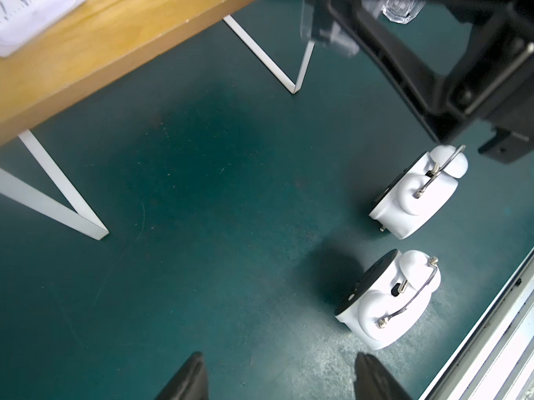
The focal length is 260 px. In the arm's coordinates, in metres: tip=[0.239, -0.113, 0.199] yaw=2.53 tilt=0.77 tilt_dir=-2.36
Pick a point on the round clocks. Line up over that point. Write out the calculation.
Round clocks: pixel (388, 296)
Where the gripper would land: (255, 327)
Error right in the image ≈ 0.100 m
Error up in the image ≈ 0.026 m
Image right, in the arm's axes = (cos(yaw), sin(yaw)) = (cos(2.53), sin(2.53)) = (-0.819, 0.574)
Image up, in the arm's axes = (-sin(yaw), cos(yaw)) = (-0.574, -0.819)
Move = error right × image right + error up × image up = 0.100 × (-0.819, 0.574) + 0.026 × (-0.574, -0.819) = (-0.097, 0.036) m
Goal = tip + move = (0.239, -0.113) + (-0.097, 0.036) = (0.142, -0.077) m
Length of the move = √((-0.097)² + 0.036²) = 0.103 m
Lined up already (within 0.02 m)? 0.103 ≥ 0.02, so no
